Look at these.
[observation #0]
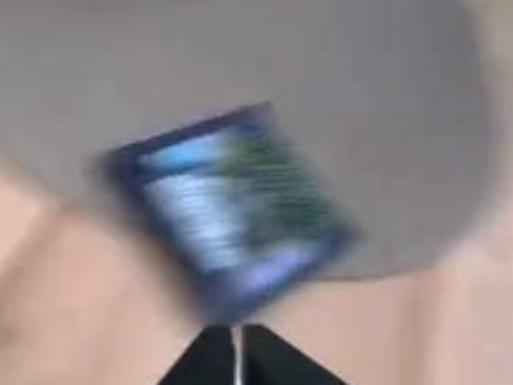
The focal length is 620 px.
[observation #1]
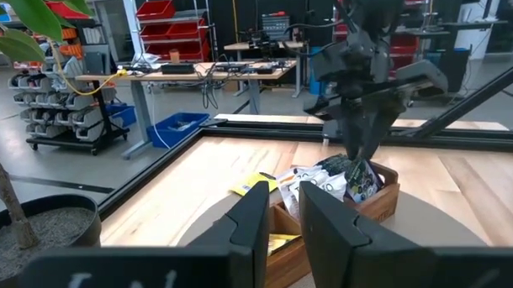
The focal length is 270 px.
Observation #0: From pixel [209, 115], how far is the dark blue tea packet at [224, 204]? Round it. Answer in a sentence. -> Taking depth into account, pixel [209, 115] and the dark blue tea packet at [224, 204] are 4 cm apart.
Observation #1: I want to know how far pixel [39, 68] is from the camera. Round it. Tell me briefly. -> The distance from the camera to pixel [39, 68] is 263 cm.
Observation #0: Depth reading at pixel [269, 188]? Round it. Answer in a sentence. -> Seen from the camera, pixel [269, 188] lies at a depth of 22 cm.
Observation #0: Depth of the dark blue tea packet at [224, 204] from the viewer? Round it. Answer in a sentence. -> The estimated depth of the dark blue tea packet at [224, 204] from the camera is 20 cm.
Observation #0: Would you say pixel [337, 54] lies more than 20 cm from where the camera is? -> yes
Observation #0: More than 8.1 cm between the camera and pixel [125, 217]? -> yes
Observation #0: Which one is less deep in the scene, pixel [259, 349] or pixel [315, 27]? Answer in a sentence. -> Looking at pixel [259, 349] and pixel [315, 27], the camera sits closer to pixel [259, 349].
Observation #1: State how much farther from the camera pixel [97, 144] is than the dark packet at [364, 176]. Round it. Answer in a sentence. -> Seen from the camera, pixel [97, 144] lies further off than the dark packet at [364, 176] by about 240 cm.
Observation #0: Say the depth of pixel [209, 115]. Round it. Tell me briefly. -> Pixel [209, 115] lies at roughly 23 cm from the camera.
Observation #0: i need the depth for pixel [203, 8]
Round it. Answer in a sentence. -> Relative to the camera, pixel [203, 8] sits at a depth of 26 cm.
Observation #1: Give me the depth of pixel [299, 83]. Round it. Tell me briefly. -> The z-distance from the camera to pixel [299, 83] is 410 cm.
